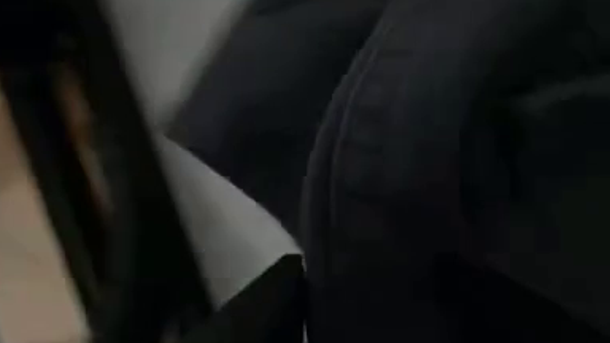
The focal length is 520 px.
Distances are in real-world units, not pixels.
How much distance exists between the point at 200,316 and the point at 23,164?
132mm

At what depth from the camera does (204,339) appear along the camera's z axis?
7.0cm

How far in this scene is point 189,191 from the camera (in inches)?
10.32

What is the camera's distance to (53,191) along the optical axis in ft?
0.926

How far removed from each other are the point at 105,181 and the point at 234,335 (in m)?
0.208

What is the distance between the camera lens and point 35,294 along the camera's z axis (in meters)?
0.319

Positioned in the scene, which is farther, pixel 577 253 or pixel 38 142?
pixel 38 142

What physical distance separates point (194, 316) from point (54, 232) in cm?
9.5

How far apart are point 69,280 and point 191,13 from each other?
0.546 ft

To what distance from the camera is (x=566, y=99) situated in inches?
6.24

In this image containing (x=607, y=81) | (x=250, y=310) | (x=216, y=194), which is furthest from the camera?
(x=216, y=194)

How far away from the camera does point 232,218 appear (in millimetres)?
254

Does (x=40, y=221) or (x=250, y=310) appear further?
(x=40, y=221)

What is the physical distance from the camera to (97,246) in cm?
28.0

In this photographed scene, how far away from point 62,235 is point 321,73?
0.180 m

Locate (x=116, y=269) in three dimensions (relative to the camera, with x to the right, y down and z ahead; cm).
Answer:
(-8.7, 4.5, 24.2)

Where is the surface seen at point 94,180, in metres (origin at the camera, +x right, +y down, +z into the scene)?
(-0.111, 0.005, 0.279)

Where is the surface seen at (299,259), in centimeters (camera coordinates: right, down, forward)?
(-0.1, 1.7, 10.1)

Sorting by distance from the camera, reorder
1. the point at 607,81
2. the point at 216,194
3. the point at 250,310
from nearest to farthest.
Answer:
the point at 250,310
the point at 607,81
the point at 216,194

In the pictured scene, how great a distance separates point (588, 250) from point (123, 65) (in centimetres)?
22.8

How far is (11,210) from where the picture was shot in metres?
0.316

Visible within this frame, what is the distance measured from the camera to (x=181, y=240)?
0.266 m
